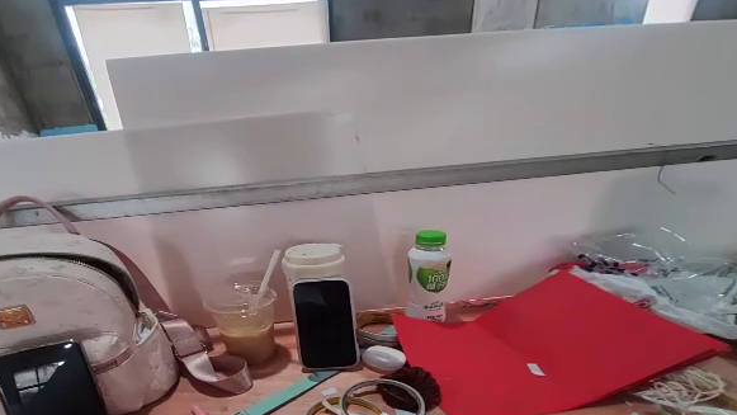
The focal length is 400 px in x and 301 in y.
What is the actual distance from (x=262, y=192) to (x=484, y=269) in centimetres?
43.9

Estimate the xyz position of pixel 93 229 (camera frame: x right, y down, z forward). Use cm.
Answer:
(-40.1, 3.8, 52.8)

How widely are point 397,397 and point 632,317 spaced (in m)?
0.35

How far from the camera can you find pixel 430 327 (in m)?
0.56

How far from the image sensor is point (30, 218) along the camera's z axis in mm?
446

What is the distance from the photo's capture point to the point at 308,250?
50.1cm

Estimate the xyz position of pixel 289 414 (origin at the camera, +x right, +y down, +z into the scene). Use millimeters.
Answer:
(-84, 298, 381)

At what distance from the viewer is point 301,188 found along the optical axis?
0.55 meters

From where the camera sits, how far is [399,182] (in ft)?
1.87

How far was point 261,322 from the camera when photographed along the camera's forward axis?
48.1 centimetres

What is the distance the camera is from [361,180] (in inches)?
22.24

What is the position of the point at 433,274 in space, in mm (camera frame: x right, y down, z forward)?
(88, 128, 578)

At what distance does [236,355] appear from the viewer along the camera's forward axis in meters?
0.47

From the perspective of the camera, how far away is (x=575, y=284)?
643mm
